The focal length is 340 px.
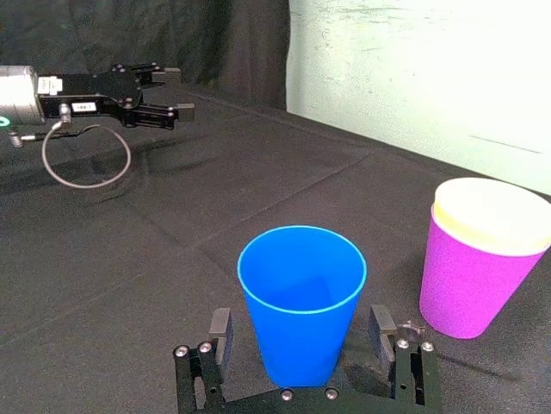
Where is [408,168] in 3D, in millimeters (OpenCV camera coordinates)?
(168, -57, 438)

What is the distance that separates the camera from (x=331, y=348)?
0.562 feet

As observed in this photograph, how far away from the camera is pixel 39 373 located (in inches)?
8.18

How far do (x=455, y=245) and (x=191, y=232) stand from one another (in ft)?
0.758

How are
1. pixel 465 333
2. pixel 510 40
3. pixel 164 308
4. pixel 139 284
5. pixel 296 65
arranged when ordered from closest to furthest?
pixel 465 333 → pixel 164 308 → pixel 139 284 → pixel 510 40 → pixel 296 65

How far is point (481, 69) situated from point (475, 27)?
7.2cm

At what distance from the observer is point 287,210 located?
359 mm

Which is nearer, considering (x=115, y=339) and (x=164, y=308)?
(x=115, y=339)

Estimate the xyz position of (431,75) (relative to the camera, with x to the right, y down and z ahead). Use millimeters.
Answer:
(306, -274, 675)

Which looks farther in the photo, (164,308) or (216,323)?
(164,308)

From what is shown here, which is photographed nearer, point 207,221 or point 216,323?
point 216,323

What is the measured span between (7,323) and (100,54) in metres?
0.655

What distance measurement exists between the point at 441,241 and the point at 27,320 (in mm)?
285

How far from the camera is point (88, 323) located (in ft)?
0.784

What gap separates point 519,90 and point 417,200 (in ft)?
1.248

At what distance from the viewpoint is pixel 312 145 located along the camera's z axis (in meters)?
0.507

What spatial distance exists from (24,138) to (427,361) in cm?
43.4

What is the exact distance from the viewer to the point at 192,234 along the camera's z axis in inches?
12.84

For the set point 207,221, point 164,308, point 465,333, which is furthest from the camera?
point 207,221

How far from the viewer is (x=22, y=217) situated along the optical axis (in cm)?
35.1

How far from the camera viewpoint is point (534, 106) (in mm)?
567

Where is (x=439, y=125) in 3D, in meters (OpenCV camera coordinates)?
(0.334, -0.181, 0.701)

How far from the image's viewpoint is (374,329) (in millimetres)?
166
